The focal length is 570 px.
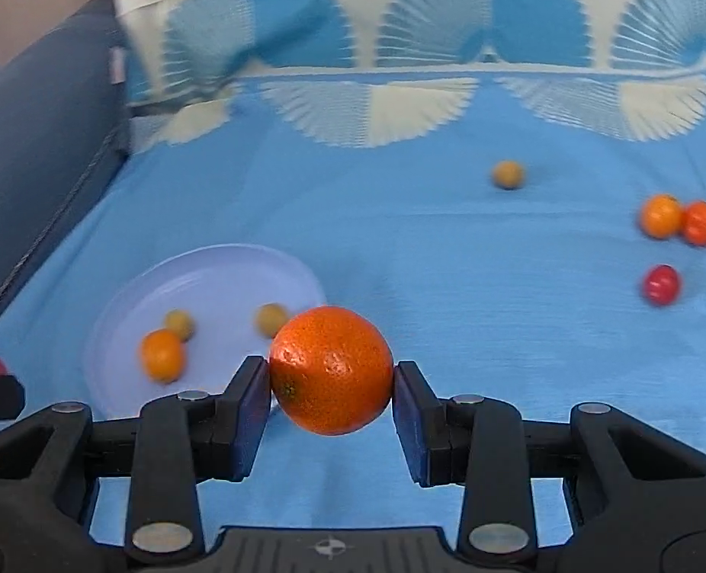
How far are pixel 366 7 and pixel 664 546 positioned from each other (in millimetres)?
674

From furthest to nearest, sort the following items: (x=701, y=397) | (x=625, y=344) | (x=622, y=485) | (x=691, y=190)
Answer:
(x=691, y=190) > (x=625, y=344) > (x=701, y=397) > (x=622, y=485)

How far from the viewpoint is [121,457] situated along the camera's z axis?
8.8 cm

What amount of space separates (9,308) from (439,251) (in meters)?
0.395

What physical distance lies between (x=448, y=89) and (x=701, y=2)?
0.350 metres

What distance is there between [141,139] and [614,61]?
0.611m

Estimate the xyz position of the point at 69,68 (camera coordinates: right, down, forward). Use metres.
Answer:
(-0.353, -0.267, 0.611)

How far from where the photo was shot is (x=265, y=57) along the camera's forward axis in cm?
67.2

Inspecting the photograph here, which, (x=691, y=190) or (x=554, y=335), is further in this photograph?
(x=691, y=190)

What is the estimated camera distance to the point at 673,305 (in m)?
0.388

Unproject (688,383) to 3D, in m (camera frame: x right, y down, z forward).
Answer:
(0.230, 0.071, 0.339)

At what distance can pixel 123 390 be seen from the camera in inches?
16.14

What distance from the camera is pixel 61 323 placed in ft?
1.534

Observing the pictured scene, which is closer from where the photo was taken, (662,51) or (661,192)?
(661,192)

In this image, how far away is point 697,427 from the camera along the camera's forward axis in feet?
1.037

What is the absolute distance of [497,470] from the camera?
0.076 meters

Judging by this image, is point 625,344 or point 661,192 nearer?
point 625,344

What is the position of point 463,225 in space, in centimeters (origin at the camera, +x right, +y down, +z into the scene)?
(9.7, -5.3, 49.2)

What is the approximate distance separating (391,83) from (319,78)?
0.091m

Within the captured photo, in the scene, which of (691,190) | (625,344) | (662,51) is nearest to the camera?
(625,344)

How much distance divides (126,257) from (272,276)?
0.163m

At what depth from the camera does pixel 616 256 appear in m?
0.434

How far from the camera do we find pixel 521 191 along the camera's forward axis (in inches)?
19.93
